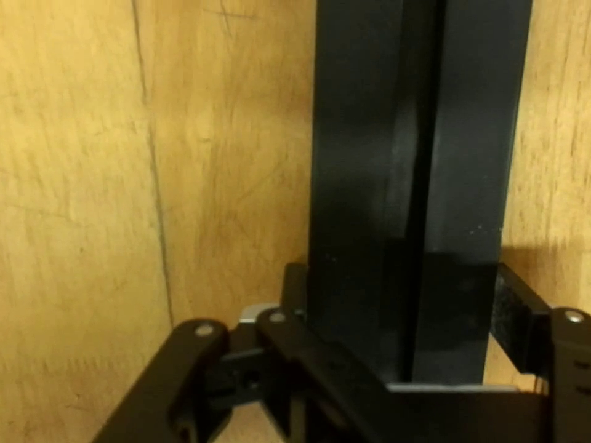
more distant of the spot at column 196, row 415 / the spot at column 160, row 325 - the spot at column 160, row 325
distance between the spot at column 292, row 163 and the spot at column 160, row 325 - 3.1 in
front-most of the spot at column 194, row 288, the spot at column 523, row 346 - the spot at column 523, row 346
range to the spot at column 292, row 163 - 6.3 in
the spot at column 189, row 150 depth (from camera) - 6.3 in
